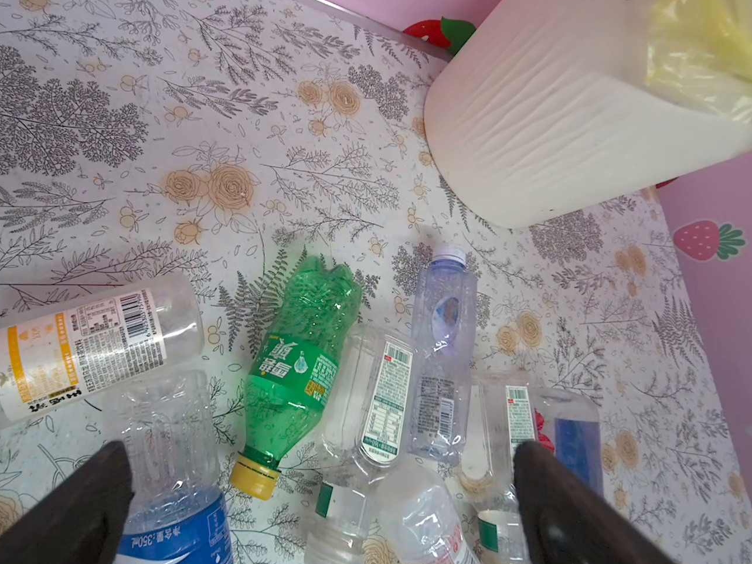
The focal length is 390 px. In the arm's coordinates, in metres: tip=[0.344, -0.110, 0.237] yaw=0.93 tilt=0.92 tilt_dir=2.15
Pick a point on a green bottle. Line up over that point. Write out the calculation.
Green bottle: pixel (292, 374)
Spot straight below the gripper: (203, 431)
Error right in the image ≈ 0.052 m
Error up in the image ≈ 0.032 m
Image right, in the arm's axes = (cos(yaw), sin(yaw)) = (cos(0.93), sin(0.93)) = (0.598, 0.802)
Image up, in the arm's axes = (-sin(yaw), cos(yaw)) = (-0.802, 0.598)
Move = error right × image right + error up × image up = 0.052 × (0.598, 0.802) + 0.032 × (-0.802, 0.598) = (0.005, 0.061) m
New position = tip + move = (0.344, -0.110) + (0.005, 0.061) = (0.349, -0.049) m
Distance to move = √(0.005² + 0.061²) = 0.061 m
Lined up before moving (within 0.02 m)? 0.061 ≥ 0.02, so no
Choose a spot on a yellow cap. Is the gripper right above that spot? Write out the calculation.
Yellow cap: pixel (254, 477)
Spot straight below the gripper: (203, 431)
Error right in the image ≈ 0.034 m
Error up in the image ≈ -0.026 m
Image right, in the arm's axes = (cos(yaw), sin(yaw)) = (cos(0.93), sin(0.93)) = (0.598, 0.802)
Image up, in the arm's axes = (-sin(yaw), cos(yaw)) = (-0.802, 0.598)
Move = error right × image right + error up × image up = 0.034 × (0.598, 0.802) + (-0.026) × (-0.802, 0.598) = (0.041, 0.012) m
New position = tip + move = (0.344, -0.110) + (0.041, 0.012) = (0.385, -0.098) m
Distance to move = √(0.041² + 0.012²) = 0.043 m
Lined up (within 0.02 m)? 0.043 ≥ 0.02, so no
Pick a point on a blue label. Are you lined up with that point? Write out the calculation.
Blue label: pixel (191, 546)
Spot straight below the gripper: (203, 431)
Error right in the image ≈ -0.004 m
Error up in the image ≈ -0.053 m
Image right, in the arm's axes = (cos(yaw), sin(yaw)) = (cos(0.93), sin(0.93)) = (0.598, 0.802)
Image up, in the arm's axes = (-sin(yaw), cos(yaw)) = (-0.802, 0.598)
Move = error right × image right + error up × image up = -0.004 × (0.598, 0.802) + (-0.053) × (-0.802, 0.598) = (0.040, -0.035) m
New position = tip + move = (0.344, -0.110) + (0.040, -0.035) = (0.384, -0.145) m
Distance to move = √(0.040² + (-0.035)²) = 0.053 m
Lined up (within 0.02 m)? 0.053 ≥ 0.02, so no
